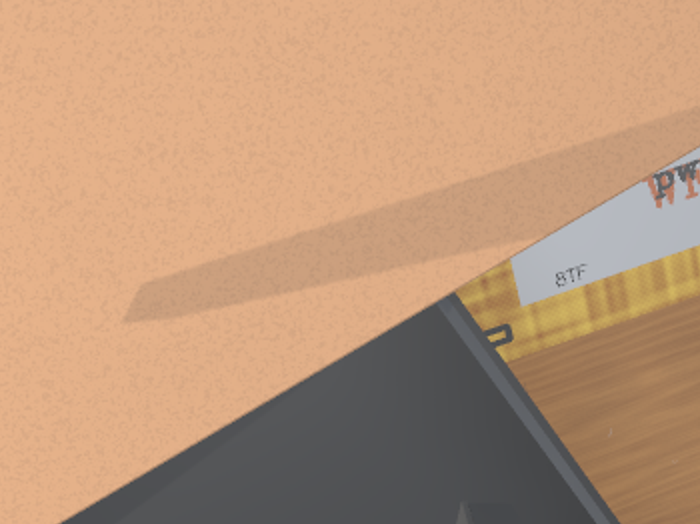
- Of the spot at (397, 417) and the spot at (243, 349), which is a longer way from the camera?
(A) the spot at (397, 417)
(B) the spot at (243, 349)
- (A)
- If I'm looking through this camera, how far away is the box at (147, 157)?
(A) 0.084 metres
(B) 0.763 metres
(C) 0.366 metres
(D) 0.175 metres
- (D)
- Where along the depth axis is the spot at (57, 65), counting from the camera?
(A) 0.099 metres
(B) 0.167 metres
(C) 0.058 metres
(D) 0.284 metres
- (B)
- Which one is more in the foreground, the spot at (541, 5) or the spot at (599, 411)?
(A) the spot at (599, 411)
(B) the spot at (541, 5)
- (B)
